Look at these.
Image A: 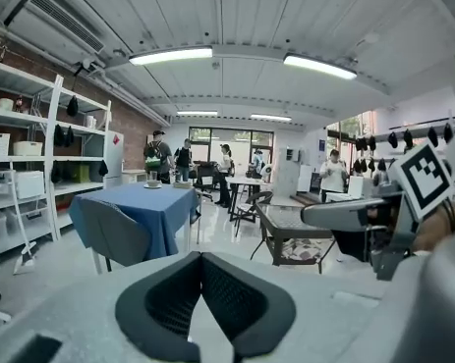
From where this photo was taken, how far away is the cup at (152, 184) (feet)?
The cup at (152, 184) is at a depth of 3.7 feet.
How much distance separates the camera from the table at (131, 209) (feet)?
In this image, the depth of the table at (131, 209) is roughly 2.0 feet.
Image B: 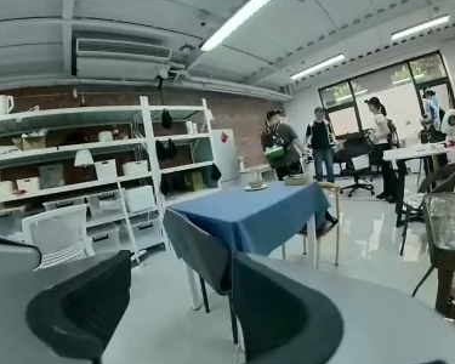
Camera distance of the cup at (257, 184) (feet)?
From where the picture was taken, the cup at (257, 184) is about 4.1 feet away.
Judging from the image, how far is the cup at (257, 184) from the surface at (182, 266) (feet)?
The actual distance between the cup at (257, 184) and the surface at (182, 266) is close to 3.9 feet.
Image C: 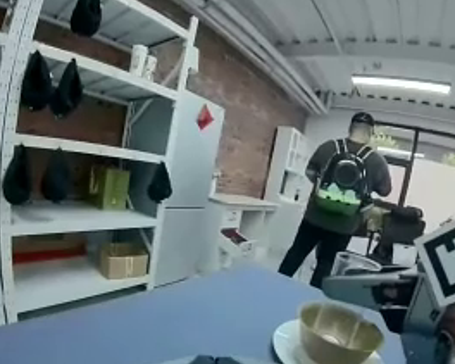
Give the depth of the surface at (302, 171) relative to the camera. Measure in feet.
Along the camera's viewing axis, the surface at (302, 171) is 15.3 feet out.
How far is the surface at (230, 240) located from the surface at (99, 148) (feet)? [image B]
The actual distance between the surface at (230, 240) and the surface at (99, 148) is close to 6.3 feet.
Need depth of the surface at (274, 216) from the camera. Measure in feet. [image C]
The distance from the camera to the surface at (274, 216) is 11.3 feet.
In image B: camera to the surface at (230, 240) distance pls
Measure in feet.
The z-distance from the camera to the surface at (230, 240) is 2.3 feet.
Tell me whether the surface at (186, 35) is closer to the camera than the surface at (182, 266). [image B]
no
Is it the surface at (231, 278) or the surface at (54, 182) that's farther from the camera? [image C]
Of the surface at (231, 278) and the surface at (54, 182), the more distant from the viewpoint is the surface at (54, 182).
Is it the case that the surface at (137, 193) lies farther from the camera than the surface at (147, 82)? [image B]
no
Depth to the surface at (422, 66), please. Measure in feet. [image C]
From the lens, the surface at (422, 66) is about 9.5 feet away.
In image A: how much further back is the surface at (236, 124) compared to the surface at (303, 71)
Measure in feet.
Compared with the surface at (303, 71), the surface at (236, 124) is farther from the lens by 9.3 feet.
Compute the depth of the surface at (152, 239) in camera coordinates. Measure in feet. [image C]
The camera is separated from the surface at (152, 239) by 5.8 feet.
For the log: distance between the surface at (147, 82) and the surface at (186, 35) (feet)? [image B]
Measured in 3D, the distance from the surface at (147, 82) to the surface at (186, 35) is 3.2 feet.
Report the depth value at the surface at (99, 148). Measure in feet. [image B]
The surface at (99, 148) is at a depth of 5.8 feet.
